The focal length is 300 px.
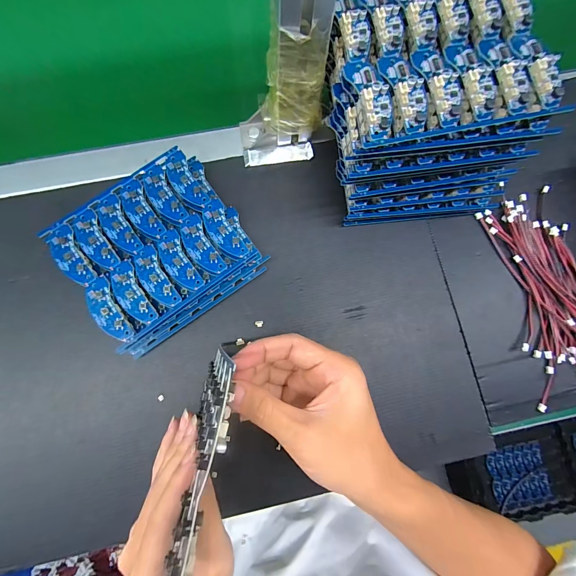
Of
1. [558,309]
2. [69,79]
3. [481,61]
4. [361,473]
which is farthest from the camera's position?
[69,79]

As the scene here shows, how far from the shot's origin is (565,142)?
0.362 metres

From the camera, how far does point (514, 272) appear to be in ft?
1.111

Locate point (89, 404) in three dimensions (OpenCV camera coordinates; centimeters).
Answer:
(-19.6, 11.4, 29.1)

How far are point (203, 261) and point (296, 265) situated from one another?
0.096 meters

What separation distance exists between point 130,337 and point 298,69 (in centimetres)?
27.3

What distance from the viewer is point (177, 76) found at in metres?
0.858

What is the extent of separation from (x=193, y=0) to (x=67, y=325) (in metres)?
0.859

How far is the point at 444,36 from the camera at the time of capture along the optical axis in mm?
236

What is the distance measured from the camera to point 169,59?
0.821 m

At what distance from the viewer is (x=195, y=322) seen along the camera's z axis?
31.2 cm

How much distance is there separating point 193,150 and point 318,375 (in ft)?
0.982

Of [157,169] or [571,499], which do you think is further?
[571,499]

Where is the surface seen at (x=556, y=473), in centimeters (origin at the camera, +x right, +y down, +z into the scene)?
(73.1, 50.7, 84.9)

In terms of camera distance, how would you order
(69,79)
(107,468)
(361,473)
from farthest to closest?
(69,79)
(107,468)
(361,473)

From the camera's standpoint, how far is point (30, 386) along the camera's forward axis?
0.964ft

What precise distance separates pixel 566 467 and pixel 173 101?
151.8cm

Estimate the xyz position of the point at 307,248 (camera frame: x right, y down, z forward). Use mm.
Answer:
(20, -43, 329)

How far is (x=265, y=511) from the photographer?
40.4 cm

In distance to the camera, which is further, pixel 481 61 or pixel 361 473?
pixel 481 61

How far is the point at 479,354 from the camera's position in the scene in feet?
1.048

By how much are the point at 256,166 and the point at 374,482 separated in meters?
0.313
